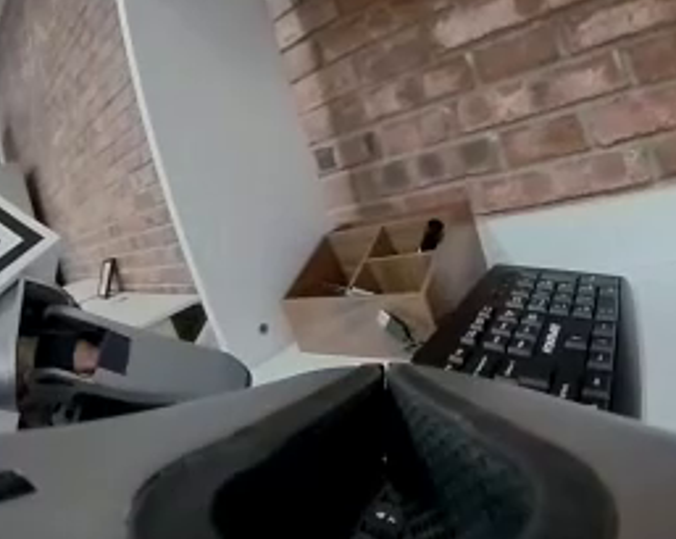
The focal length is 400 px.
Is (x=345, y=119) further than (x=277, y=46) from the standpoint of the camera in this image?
Yes

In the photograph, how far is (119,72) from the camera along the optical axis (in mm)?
1021

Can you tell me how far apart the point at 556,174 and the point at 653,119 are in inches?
5.56

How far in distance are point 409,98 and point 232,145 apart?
26.3 cm

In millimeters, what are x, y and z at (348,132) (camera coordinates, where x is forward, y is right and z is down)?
(626, 15, -223)

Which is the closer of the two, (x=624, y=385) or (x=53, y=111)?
(x=624, y=385)

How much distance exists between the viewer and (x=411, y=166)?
58.1cm

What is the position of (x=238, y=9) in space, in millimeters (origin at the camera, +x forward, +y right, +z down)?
(496, -158, -372)

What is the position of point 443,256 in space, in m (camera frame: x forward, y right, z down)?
(0.389, 0.104, -0.011)

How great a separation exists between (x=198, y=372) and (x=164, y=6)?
450mm

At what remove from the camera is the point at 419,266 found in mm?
410

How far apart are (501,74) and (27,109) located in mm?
2392

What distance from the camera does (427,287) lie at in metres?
0.359

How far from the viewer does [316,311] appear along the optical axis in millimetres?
450

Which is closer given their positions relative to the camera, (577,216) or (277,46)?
(577,216)

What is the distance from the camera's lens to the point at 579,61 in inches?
14.94

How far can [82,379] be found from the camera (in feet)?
0.596

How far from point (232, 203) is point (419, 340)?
0.924 ft

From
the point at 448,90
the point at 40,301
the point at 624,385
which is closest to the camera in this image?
the point at 40,301

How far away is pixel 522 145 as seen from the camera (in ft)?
1.539

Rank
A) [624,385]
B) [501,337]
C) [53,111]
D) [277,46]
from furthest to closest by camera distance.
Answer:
[53,111] → [277,46] → [501,337] → [624,385]

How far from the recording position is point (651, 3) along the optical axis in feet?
0.984
